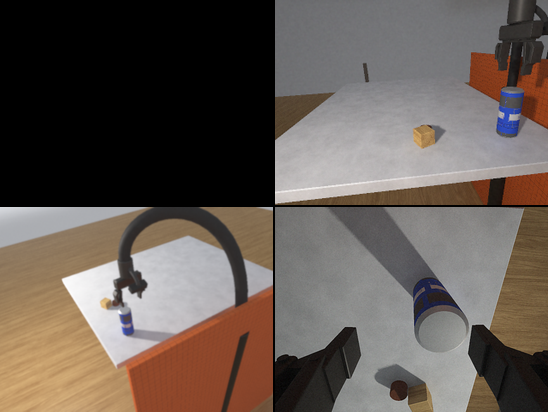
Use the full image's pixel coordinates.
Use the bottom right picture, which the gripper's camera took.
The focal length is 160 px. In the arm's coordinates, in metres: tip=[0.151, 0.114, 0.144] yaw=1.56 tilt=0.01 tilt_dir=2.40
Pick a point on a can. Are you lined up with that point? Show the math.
Can: at (437, 317)
Where the gripper would land: (412, 282)
Offset right in the image ≈ 0.022 m
Offset up in the image ≈ -0.001 m
Image right, in the arm's axes = (cos(yaw), sin(yaw)) = (cos(1.56), sin(1.56)) = (0.011, 1.000)
Image up, in the arm's axes = (-sin(yaw), cos(yaw)) = (-1.000, 0.011)
Move = offset right · image right + offset up · image up = 0.022 · (0.011, 1.000) + (-0.001) · (-1.000, 0.011) = (0.001, 0.022) m
New position = tip + move = (0.151, 0.114) + (0.001, 0.022) = (0.152, 0.136) m
Distance to move = √(0.001² + 0.022²) = 0.022 m
Lined up (within 0.02 m)? 0.022 ≥ 0.02, so no
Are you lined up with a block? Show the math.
Block: at (420, 398)
Where the gripper would land: (412, 282)
Offset right in the image ≈ 0.013 m
Offset up in the image ≈ -0.234 m
Image right, in the arm's axes = (cos(yaw), sin(yaw)) = (cos(1.56), sin(1.56)) = (0.011, 1.000)
Image up, in the arm's axes = (-sin(yaw), cos(yaw)) = (-1.000, 0.011)
Move = offset right · image right + offset up · image up = 0.013 · (0.011, 1.000) + (-0.234) · (-1.000, 0.011) = (0.234, 0.010) m
New position = tip + move = (0.151, 0.114) + (0.234, 0.010) = (0.385, 0.124) m
Distance to move = √(0.234² + 0.010²) = 0.234 m
Lined up (within 0.02 m)? 0.234 ≥ 0.02, so no
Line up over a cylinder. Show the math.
Cylinder: at (398, 390)
Where the gripper would land: (412, 282)
Offset right in the image ≈ -0.033 m
Offset up in the image ≈ -0.226 m
Image right, in the arm's axes = (cos(yaw), sin(yaw)) = (cos(1.56), sin(1.56)) = (0.011, 1.000)
Image up, in the arm's axes = (-sin(yaw), cos(yaw)) = (-1.000, 0.011)
Move = offset right · image right + offset up · image up = -0.033 · (0.011, 1.000) + (-0.226) · (-1.000, 0.011) = (0.226, -0.035) m
New position = tip + move = (0.151, 0.114) + (0.226, -0.035) = (0.377, 0.079) m
Distance to move = √(0.226² + (-0.035)²) = 0.229 m
Lined up already (within 0.02 m)? 0.229 ≥ 0.02, so no
